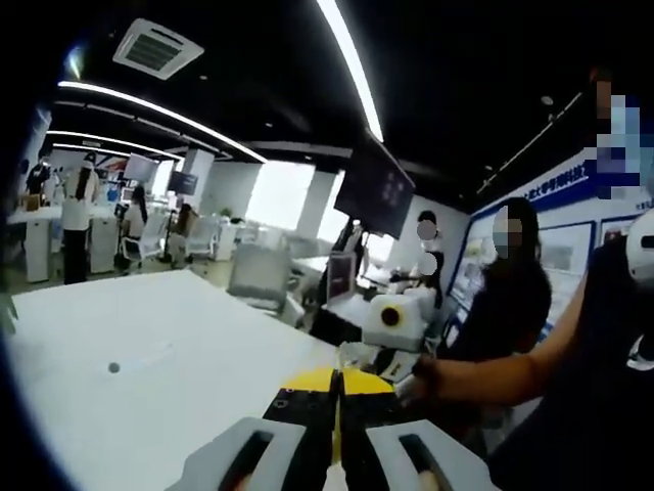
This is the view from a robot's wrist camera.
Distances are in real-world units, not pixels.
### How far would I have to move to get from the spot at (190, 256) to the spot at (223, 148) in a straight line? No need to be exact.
Somewhere around 3.6 m.

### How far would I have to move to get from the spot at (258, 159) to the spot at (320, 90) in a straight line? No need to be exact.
Somewhere around 3.1 m.

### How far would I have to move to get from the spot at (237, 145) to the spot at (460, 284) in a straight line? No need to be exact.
Somewhere around 5.0 m.

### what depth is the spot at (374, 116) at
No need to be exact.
The depth is 1.8 m.

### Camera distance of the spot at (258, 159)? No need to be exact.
It's about 4.6 m away.

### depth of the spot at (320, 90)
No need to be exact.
About 2.1 m from the camera.

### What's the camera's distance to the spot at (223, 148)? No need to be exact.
Roughly 4.5 m from the viewpoint.

